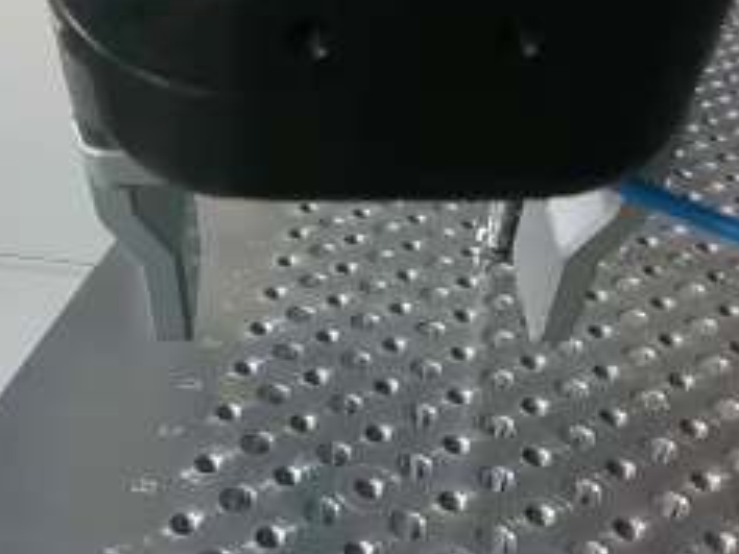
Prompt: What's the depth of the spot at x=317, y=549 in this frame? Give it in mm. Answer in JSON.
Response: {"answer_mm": 212}

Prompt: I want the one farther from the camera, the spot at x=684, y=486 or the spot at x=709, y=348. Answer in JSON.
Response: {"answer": "spot at x=709, y=348"}

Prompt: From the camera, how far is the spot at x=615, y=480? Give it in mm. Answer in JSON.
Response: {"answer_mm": 239}

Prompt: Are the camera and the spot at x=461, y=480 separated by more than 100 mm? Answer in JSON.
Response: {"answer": true}

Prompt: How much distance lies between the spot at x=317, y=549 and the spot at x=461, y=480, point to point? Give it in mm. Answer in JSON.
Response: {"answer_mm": 42}

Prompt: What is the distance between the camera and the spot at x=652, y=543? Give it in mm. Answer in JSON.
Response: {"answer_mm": 222}

